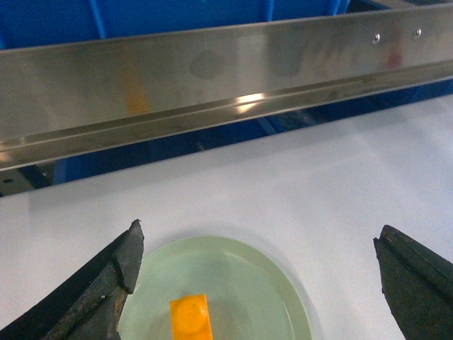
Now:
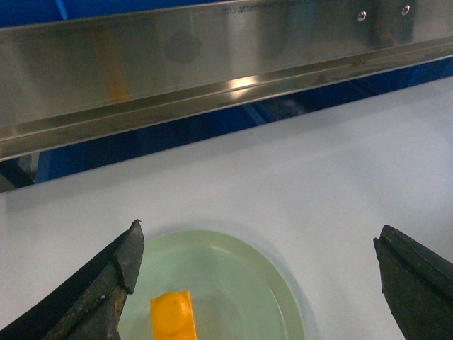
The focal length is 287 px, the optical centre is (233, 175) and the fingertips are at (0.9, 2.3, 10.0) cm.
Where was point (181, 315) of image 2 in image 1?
[199, 317]
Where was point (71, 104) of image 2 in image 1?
[89, 116]
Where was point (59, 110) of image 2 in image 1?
[75, 122]
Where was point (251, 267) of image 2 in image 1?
[261, 272]
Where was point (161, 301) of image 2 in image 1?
[181, 303]
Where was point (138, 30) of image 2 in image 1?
[166, 49]
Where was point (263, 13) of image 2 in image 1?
[283, 36]
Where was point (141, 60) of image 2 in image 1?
[167, 76]
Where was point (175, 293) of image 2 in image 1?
[193, 296]
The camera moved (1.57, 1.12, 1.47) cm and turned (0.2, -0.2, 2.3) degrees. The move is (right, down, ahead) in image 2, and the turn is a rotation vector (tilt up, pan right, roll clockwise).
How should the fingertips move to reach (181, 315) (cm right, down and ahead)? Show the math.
Match in image 1: (199, 317)
Lens distortion: small
Without the rotation = (199, 317) rotated by (-0.2, 0.2, -2.3) degrees = (206, 319)
Parallax in x = 206 − 181 = 25 px
Pixels from centre = 206 − 233 = -27 px
Depth = (focal length × move right − pixels from centre × move ahead) / parallax = (287 × 1.57 − (-27) × 1.47) / 25 = (450.59 − (-39.69)) / 25 = 490.28 / 25 = 19.6 cm
Right of the camera = (x − centre x) × depth / focal length = (181 − 233) × 19.6 / 287 = -3.6 cm
Down from the camera = (y − centre y) × depth / focal length = (315 − 175) × 19.6 / 287 = 9.6 cm
Offset = (right, down, depth) − fingertips = (-3.6, 9.6, 19.6) − (0.9, 2.3, 10.0) = (-4.5, 7.3, 9.6) cm
Between the fingers? no
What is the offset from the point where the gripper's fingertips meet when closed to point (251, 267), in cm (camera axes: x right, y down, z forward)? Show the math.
Match in image 1: (261, 272)
Lens distortion: small
Without the rotation = (261, 272) rotated by (-0.2, 0.2, -2.3) degrees = (266, 272)
Parallax in x = 266 − 251 = 15 px
Pixels from centre = 266 − 233 = 33 px
Depth = (focal length × move right − pixels from centre × move ahead) / parallax = (287 × 1.57 − 33 × 1.47) / 15 = (450.59 − 48.51) / 15 = 402.08 / 15 = 26.8 cm
Right of the camera = (x − centre x) × depth / focal length = (251 − 233) × 26.8 / 287 = 1.7 cm
Down from the camera = (y − centre y) × depth / focal length = (267 − 175) × 26.8 / 287 = 8.6 cm
Offset = (right, down, depth) − fingertips = (1.7, 8.6, 26.8) − (0.9, 2.3, 10.0) = (0.8, 6.3, 16.8) cm
Between the fingers? no
